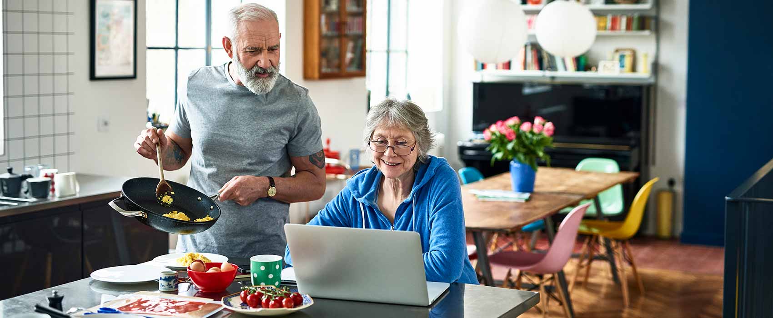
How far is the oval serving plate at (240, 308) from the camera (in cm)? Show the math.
Opposite edges: (220, 302), (313, 304)
Real size ≈ 21.8 cm
Size in the image = √((313 − 220)² + (304 − 302)²) = 93 px
Focal length ≈ 860 px
Depth = focal length × real size ÷ size in the image = 860 × 21.8 ÷ 93 = 201.6 cm
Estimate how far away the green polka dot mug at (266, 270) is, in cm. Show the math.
Opposite edges: (249, 268), (283, 268)
Real size ≈ 8.7 cm
Size in the image = 283 − 249 = 34 px
Depth = focal length × real size ÷ size in the image = 860 × 8.7 ÷ 34 = 220.1 cm
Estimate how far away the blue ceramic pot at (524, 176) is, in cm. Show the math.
Opposite edges: (522, 163), (522, 192)
Real size ≈ 18.1 cm
Size in the image = 192 − 163 = 29 px
Depth = focal length × real size ÷ size in the image = 860 × 18.1 ÷ 29 = 536.8 cm
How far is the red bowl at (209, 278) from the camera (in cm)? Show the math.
Opposite edges: (187, 272), (237, 272)
Real size ≈ 13.0 cm
Size in the image = 237 − 187 = 50 px
Depth = focal length × real size ÷ size in the image = 860 × 13.0 ÷ 50 = 223.6 cm
